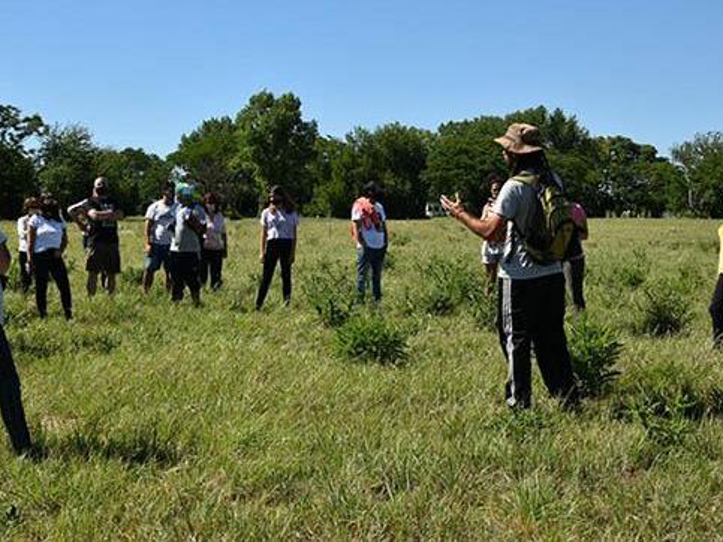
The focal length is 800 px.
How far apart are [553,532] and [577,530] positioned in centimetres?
13

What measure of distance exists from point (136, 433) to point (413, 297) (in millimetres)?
6444

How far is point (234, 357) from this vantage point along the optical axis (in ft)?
23.1

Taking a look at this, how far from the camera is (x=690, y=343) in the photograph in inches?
309

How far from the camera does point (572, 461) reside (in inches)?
175

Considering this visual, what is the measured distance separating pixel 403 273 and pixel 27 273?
7.34 meters

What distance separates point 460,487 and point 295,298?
7.84 metres

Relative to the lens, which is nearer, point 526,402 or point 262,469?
point 262,469

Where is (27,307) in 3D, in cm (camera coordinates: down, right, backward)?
(48, -436, -1022)

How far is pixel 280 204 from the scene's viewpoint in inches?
439

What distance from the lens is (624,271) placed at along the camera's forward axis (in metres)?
14.5

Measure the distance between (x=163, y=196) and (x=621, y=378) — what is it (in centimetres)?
759

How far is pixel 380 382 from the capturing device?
6.12m

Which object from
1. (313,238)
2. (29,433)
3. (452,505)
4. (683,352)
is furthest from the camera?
(313,238)

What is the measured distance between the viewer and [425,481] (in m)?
4.13

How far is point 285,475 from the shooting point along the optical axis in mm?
4266

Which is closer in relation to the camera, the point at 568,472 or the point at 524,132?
the point at 568,472

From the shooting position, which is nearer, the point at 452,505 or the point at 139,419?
the point at 452,505

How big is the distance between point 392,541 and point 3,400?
2377mm

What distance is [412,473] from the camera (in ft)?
13.9

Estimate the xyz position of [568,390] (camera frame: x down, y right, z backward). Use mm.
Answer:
(814, 1410, -5523)

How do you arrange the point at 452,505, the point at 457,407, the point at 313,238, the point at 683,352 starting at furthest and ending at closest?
the point at 313,238
the point at 683,352
the point at 457,407
the point at 452,505

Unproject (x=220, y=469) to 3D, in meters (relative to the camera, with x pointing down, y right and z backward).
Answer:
(1.08, -0.76, -4.30)
